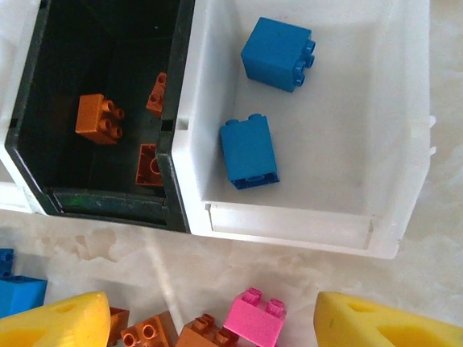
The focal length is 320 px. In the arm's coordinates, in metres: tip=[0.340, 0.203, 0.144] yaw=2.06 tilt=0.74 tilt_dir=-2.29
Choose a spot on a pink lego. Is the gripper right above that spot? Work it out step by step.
Pink lego: at (255, 320)
Where the gripper would land: (271, 283)
Offset right in the picture ≈ -0.007 m
Offset up in the picture ≈ -0.019 m
Picture right, in the arm's axes = (cos(yaw), sin(yaw)) = (cos(2.06), sin(2.06)) = (-0.470, 0.883)
Picture up, in the arm's axes = (-sin(yaw), cos(yaw)) = (-0.883, -0.470)
Move = offset right × picture right + offset up × picture up = -0.007 × (-0.470, 0.883) + (-0.019) × (-0.883, -0.470) = (0.020, 0.003) m
New position = tip + move = (0.340, 0.203) + (0.020, 0.003) = (0.360, 0.206) m
Length of the move = √(0.020² + 0.003²) = 0.02022 m
Lined up (within 0.02 m)? 0.02022 ≥ 0.02, so no
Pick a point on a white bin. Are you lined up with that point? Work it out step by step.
White bin: at (350, 133)
Where the gripper would land: (271, 283)
Offset right in the picture ≈ 0.060 m
Offset up in the picture ≈ 0.102 m
Picture right, in the arm's axes = (cos(yaw), sin(yaw)) = (cos(2.06), sin(2.06)) = (-0.470, 0.883)
Picture up, in the arm's axes = (-sin(yaw), cos(yaw)) = (-0.883, -0.470)
Move = offset right × picture right + offset up × picture up = 0.060 × (-0.470, 0.883) + 0.102 × (-0.883, -0.470) = (-0.118, 0.005) m
New position = tip + move = (0.340, 0.203) + (-0.118, 0.005) = (0.222, 0.208) m
Length of the move = √((-0.118)² + 0.005²) = 0.118 m
Lined up (within 0.02 m)? 0.118 ≥ 0.02, so no
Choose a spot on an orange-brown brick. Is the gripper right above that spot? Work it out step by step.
Orange-brown brick: at (205, 345)
Where the gripper would land: (271, 283)
Offset right in the picture ≈ -0.037 m
Offset up in the picture ≈ -0.036 m
Picture right, in the arm's axes = (cos(yaw), sin(yaw)) = (cos(2.06), sin(2.06)) = (-0.470, 0.883)
Picture up, in the arm's axes = (-sin(yaw), cos(yaw)) = (-0.883, -0.470)
Move = offset right × picture right + offset up × picture up = -0.037 × (-0.470, 0.883) + (-0.036) × (-0.883, -0.470) = (0.049, -0.016) m
New position = tip + move = (0.340, 0.203) + (0.049, -0.016) = (0.389, 0.187) m
Length of the move = √(0.049² + (-0.016)²) = 0.052 m
Lined up (within 0.02 m)? 0.052 ≥ 0.02, so no
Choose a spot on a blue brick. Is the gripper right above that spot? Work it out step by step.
Blue brick: at (277, 55)
Where the gripper would land: (271, 283)
Offset right in the picture ≈ 0.016 m
Offset up in the picture ≈ 0.149 m
Picture right, in the arm's axes = (cos(yaw), sin(yaw)) = (cos(2.06), sin(2.06)) = (-0.470, 0.883)
Picture up, in the arm's axes = (-sin(yaw), cos(yaw)) = (-0.883, -0.470)
Move = offset right × picture right + offset up × picture up = 0.016 × (-0.470, 0.883) + 0.149 × (-0.883, -0.470) = (-0.139, -0.056) m
New position = tip + move = (0.340, 0.203) + (-0.139, -0.056) = (0.201, 0.147) m
Length of the move = √((-0.139)² + (-0.056)²) = 0.150 m
Lined up (within 0.02 m)? 0.150 ≥ 0.02, so no
